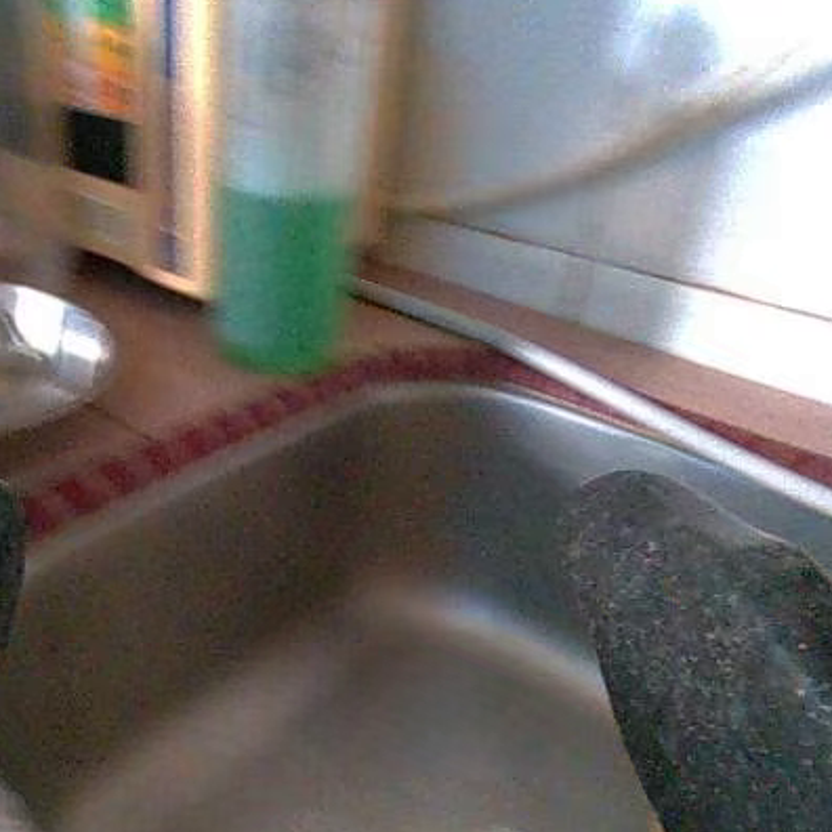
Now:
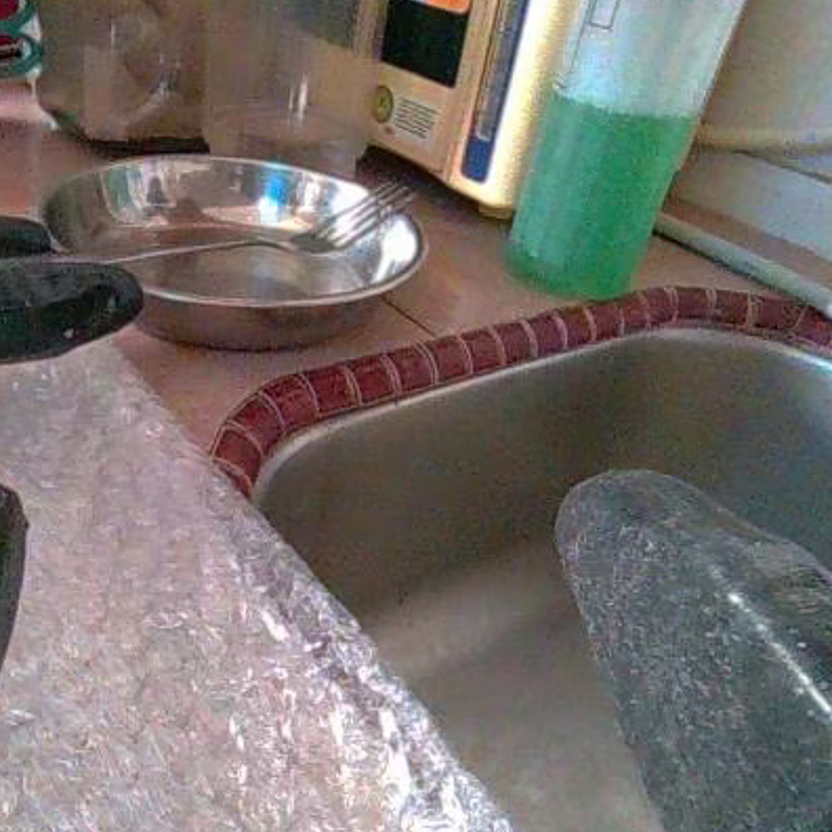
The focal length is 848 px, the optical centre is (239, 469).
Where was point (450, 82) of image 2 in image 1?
[133, 184]
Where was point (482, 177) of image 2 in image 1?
[180, 270]
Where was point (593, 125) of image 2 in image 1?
[263, 213]
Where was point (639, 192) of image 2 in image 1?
[320, 270]
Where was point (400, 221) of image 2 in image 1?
[98, 325]
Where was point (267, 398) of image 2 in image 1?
out of view
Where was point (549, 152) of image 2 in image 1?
[231, 241]
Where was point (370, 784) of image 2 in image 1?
out of view
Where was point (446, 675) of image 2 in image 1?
[233, 778]
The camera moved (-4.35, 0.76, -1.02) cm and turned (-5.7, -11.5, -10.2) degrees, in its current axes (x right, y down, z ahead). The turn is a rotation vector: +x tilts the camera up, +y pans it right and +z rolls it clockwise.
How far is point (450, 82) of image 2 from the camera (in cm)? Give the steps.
In image 1: (133, 184)
Lens distortion: small
With the camera's turn undone = (133, 184) rotated by (5.7, 11.5, 10.2) degrees = (364, 87)
Shift in x = 364 - 450 = -86 px
Pixels from centre = 364 - 239 = 125 px
Depth = (focal length × move right - pixels from centre × move ahead) / shift = (848 × (-4.35) - 125 × (-1.02)) / (-86) = (-3688.8 - (-127.5)) / (-86) = -3561.3 / (-86) = 41.4 cm
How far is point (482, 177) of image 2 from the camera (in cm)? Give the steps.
In image 1: (180, 270)
Lens distortion: small
With the camera's turn undone = (180, 270) rotated by (5.7, 11.5, 10.2) degrees = (397, 184)
Shift in x = 397 - 482 = -85 px
Pixels from centre = 397 - 239 = 158 px
Depth = (focal length × move right - pixels from centre × move ahead) / shift = (848 × (-4.35) - 158 × (-1.02)) / (-85) = (-3688.8 - (-161.16)) / (-85) = -3527.64 / (-85) = 41.5 cm
